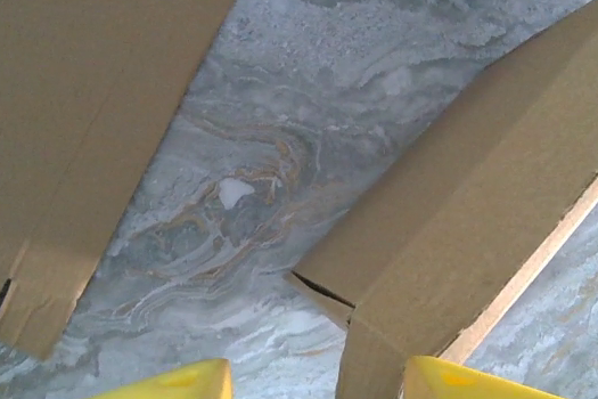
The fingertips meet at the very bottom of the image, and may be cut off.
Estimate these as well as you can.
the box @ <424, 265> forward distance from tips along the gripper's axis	2.5 in
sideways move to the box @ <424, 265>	right by 1.5 in
